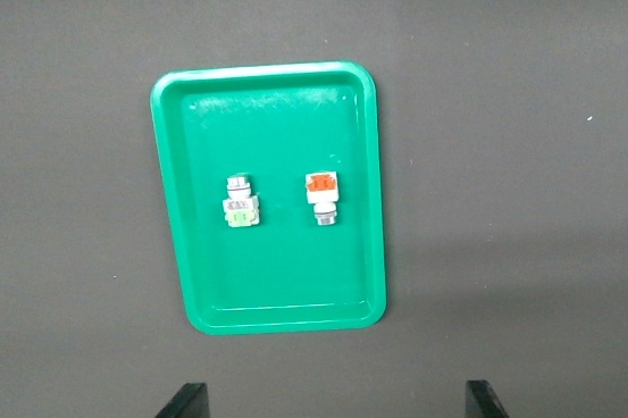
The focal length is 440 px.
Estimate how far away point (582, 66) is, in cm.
52.6
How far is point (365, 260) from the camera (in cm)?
58.1
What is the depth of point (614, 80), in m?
0.530
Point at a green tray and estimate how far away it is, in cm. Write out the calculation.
Location: (274, 125)
Edges: (261, 66), (276, 331)
Size in pixels = √((276 − 261)² + (331 − 66)²) = 265 px
Real size ≈ 33.1 cm
Depth = focal length × real size ÷ size in pixels = 440 × 33.1 ÷ 265 = 55.0 cm
